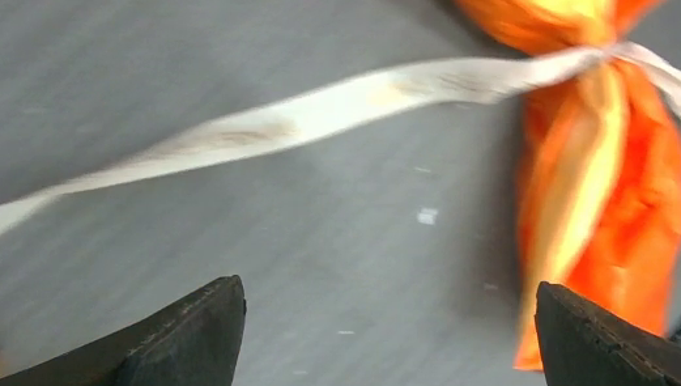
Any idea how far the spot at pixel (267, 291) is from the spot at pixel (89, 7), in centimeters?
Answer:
Approximately 16.7 centimeters
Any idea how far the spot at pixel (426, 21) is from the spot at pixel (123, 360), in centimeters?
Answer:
Approximately 28.1 centimeters
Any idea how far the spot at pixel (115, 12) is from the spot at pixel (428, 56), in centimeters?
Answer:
Approximately 16.5 centimeters
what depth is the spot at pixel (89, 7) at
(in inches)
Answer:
Approximately 11.4 inches
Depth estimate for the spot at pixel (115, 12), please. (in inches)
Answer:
Approximately 11.5 inches
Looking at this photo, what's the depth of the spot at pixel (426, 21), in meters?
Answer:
Approximately 0.327 meters
